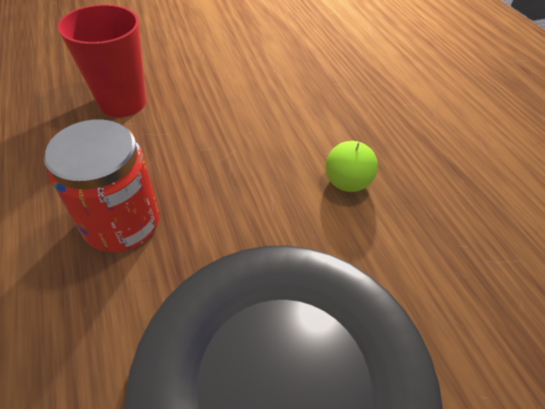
How far back from the lens is the cup at pixel (109, 59), in meters?
I'd estimate 0.454 metres.
how far is the jar at pixel (103, 184) from the cup at pixel (109, 59) in real life
Give it in meters.
They're about 0.203 metres apart.
How far is the surface at (404, 127) to the surface at (271, 268), in meters?
0.302 metres
Does the gap between the lens and the jar at pixel (103, 184) exceed 0.1 metres? Reply YES or NO.
YES.
Which of the surface at (487, 294) or the surface at (232, 365) is the shorter distance from the camera?
I'd say the surface at (232, 365).
From the camera, how far is the surface at (404, 127), in meters?
That's 0.551 metres.
